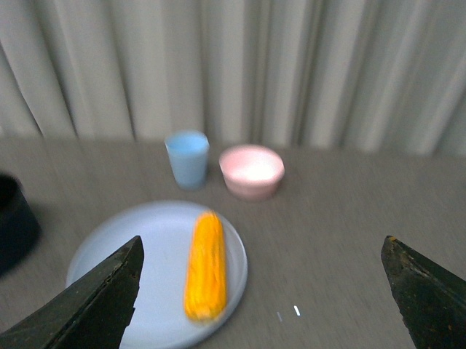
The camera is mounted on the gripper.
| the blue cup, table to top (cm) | 8 |
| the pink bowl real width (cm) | 12 |
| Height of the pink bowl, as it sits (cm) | 5 |
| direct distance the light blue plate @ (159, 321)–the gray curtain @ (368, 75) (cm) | 62 |
